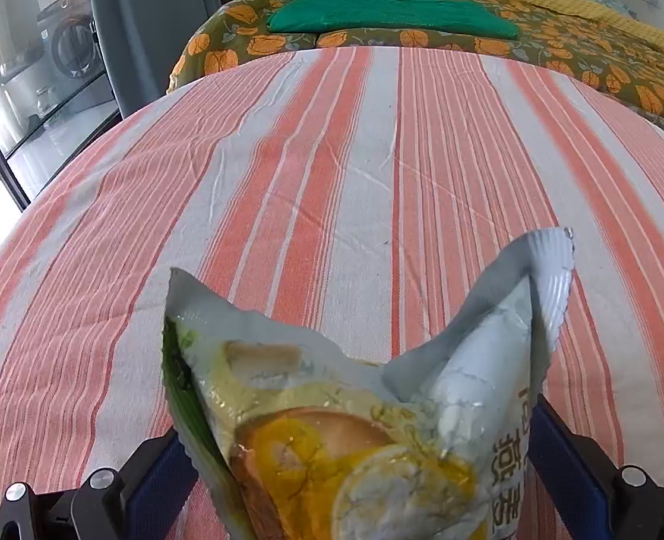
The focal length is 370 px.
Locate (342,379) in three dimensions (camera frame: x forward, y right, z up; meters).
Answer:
(0.067, 0.002, -0.021)

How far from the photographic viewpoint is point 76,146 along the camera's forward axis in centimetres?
133.0

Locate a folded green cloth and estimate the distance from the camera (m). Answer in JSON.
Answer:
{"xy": [389, 15], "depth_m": 0.409}

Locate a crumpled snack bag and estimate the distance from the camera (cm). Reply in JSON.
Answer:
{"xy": [346, 452], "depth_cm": 5.7}

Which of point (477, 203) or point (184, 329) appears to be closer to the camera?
point (184, 329)

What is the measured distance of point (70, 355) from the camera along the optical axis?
0.424 ft

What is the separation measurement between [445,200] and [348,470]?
0.144 meters

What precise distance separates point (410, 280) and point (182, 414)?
0.329 ft

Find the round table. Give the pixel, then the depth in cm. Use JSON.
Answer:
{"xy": [371, 143], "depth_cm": 20.8}

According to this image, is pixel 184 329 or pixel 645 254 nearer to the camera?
pixel 184 329

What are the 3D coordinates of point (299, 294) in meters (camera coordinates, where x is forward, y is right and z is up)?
(0.140, -0.013, -0.009)

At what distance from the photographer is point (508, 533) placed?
0.060 m

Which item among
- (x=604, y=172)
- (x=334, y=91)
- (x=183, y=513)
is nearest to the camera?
(x=183, y=513)

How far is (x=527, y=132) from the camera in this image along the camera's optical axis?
0.218 metres

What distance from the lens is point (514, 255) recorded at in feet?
0.246

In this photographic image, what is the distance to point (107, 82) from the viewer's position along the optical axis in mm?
1450

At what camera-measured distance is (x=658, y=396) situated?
94 mm

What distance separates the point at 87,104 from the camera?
1599 mm

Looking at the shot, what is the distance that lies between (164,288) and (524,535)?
0.542 ft

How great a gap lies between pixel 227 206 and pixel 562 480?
180mm
